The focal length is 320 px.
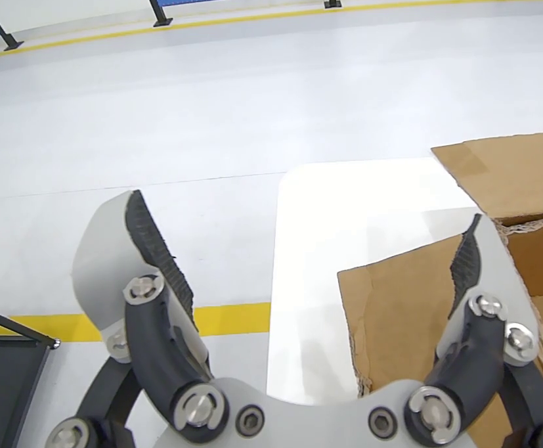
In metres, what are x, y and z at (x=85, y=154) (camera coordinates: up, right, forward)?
(0.357, -0.947, 1.676)

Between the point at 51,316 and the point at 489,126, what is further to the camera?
the point at 489,126

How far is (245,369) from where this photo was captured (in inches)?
38.22

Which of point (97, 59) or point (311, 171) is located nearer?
point (311, 171)

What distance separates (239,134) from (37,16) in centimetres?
239.1

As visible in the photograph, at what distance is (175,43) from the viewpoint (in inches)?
91.39

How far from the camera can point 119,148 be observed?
165.8 centimetres

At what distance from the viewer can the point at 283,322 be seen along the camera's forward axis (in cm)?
34.6

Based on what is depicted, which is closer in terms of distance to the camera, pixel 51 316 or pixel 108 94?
pixel 51 316

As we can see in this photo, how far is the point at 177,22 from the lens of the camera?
8.357 feet

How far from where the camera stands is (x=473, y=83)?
1.59m

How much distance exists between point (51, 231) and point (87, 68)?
1455 millimetres

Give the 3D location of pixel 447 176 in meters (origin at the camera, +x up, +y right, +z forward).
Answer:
(0.069, 0.257, 0.428)

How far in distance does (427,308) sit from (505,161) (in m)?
0.15

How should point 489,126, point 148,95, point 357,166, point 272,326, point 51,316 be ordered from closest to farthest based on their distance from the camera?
point 272,326 → point 357,166 → point 51,316 → point 489,126 → point 148,95

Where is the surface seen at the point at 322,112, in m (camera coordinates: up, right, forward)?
(0.592, 0.268, 1.614)

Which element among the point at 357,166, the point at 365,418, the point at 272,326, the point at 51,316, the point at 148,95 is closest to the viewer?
the point at 365,418

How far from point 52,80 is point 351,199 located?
2591 mm

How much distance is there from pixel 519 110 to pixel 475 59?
52.8 centimetres

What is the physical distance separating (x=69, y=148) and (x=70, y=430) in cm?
196.9

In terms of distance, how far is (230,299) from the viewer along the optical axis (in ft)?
3.61

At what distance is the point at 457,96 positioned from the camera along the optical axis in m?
1.55

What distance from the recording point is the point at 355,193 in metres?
0.43
